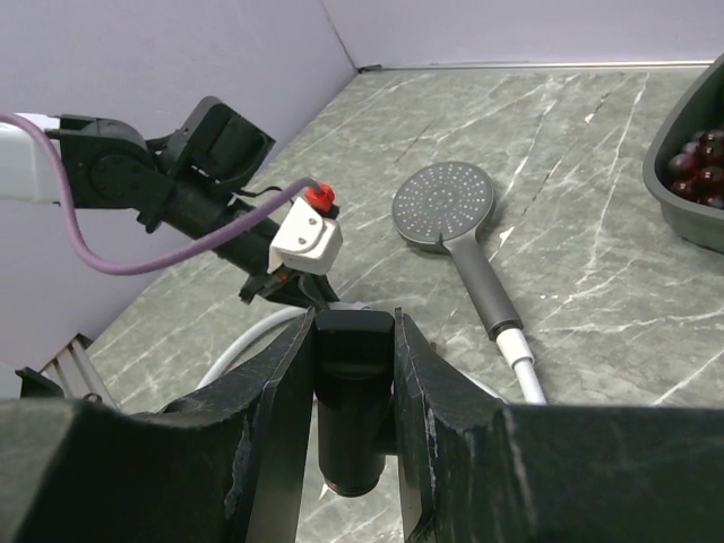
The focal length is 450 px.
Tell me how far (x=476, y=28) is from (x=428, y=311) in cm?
48.9

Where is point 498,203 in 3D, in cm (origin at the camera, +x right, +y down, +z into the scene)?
(14.6, -7.6, 50.9)

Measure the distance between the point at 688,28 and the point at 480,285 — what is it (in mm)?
406

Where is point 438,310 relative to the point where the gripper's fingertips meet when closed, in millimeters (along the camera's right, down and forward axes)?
(74, 23, 302)

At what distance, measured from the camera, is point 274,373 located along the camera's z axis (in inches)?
3.61

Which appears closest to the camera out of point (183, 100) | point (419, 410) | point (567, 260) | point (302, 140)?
point (419, 410)

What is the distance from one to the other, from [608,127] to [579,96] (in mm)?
79

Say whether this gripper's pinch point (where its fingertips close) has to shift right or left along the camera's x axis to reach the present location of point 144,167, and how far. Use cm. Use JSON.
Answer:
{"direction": "left", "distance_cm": 17.5}

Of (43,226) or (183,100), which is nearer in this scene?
(43,226)

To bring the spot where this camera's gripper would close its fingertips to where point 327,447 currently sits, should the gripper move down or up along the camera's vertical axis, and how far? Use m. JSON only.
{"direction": "down", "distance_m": 0.040}

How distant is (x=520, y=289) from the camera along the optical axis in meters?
0.425

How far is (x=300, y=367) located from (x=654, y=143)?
0.409 m

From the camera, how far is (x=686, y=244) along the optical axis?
15.02 inches

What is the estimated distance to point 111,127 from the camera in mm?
359

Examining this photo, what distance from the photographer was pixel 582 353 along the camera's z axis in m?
0.362

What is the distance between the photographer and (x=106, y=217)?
0.696 meters

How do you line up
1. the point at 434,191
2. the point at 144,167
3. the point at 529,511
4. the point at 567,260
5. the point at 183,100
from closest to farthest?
1. the point at 529,511
2. the point at 144,167
3. the point at 567,260
4. the point at 434,191
5. the point at 183,100

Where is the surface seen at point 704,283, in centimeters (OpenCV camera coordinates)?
(26.9, 1.1, 35.5)

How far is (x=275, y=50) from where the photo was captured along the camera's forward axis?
806 millimetres

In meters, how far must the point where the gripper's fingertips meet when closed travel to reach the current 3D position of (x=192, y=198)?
0.289

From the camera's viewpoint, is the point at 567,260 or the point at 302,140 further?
the point at 302,140

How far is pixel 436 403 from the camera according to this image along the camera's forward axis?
0.075 metres

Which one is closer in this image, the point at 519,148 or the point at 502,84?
the point at 519,148

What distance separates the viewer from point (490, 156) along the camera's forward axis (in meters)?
0.565

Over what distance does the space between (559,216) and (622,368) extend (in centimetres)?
17.6

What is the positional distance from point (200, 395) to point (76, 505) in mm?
50

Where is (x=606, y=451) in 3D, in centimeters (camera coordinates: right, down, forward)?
(1.7, 1.3, 3.1)
